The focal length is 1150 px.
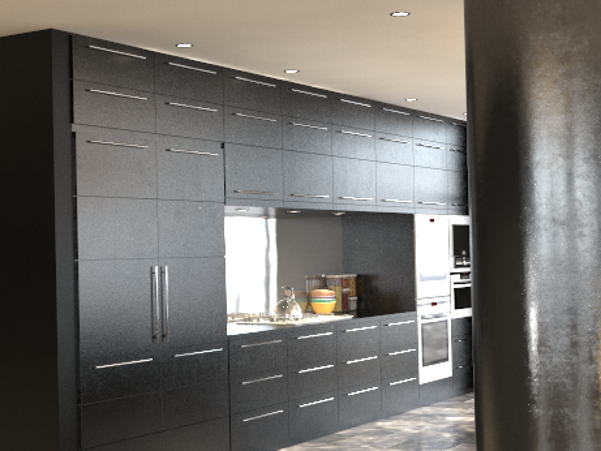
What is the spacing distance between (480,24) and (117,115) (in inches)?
101

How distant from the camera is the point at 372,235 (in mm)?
9911

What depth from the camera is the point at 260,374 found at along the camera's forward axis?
7.52 meters

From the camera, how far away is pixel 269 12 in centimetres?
572

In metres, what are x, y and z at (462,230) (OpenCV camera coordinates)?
(1.47, 0.04, 10.62)

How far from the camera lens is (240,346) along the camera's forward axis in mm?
7302

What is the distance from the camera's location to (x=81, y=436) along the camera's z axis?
19.6 feet

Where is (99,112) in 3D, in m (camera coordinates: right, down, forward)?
(-1.09, -0.61, 6.19)

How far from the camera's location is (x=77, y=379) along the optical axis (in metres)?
5.98

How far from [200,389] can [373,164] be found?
2.85 meters

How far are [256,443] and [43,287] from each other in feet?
7.09

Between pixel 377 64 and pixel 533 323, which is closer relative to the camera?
pixel 533 323

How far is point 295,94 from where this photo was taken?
8.04 metres

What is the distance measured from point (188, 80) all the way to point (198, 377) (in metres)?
1.79

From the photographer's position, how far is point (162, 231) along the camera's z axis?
6.64 metres

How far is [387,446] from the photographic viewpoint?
7806mm

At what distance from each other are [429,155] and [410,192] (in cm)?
54

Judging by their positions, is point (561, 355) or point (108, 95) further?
point (108, 95)

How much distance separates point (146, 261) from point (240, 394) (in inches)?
50.6

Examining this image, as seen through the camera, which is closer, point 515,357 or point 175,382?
point 515,357

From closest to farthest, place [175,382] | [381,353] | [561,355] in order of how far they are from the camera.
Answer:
[561,355], [175,382], [381,353]

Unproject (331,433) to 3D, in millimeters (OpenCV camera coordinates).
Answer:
(223, 1509, 8370)

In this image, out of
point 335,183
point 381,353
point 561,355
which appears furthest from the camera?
point 381,353
